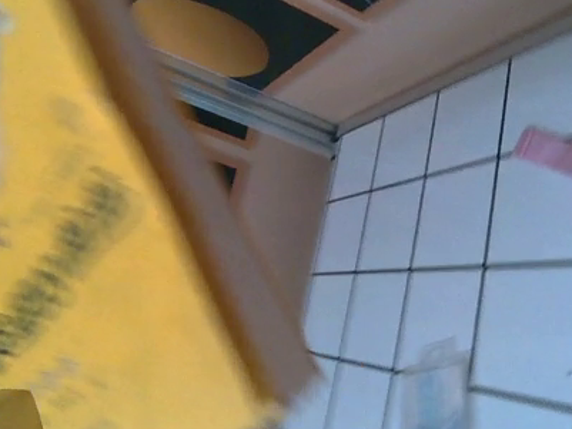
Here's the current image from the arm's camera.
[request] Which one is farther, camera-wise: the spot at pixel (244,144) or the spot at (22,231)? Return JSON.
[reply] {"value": "spot at pixel (244,144)"}
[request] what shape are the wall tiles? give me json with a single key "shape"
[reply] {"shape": "rectangular"}
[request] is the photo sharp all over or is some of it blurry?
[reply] some of it is blurry, especially the big thing up close on the left.
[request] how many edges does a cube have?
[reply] twelve edges
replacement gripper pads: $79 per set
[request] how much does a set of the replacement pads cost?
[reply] a set costs $79.
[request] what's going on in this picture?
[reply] it's a tilted close-up with a blurry yellow object with dark markings on the left, a white tiled surface on the right and a pinkish surface with dark panels behind.
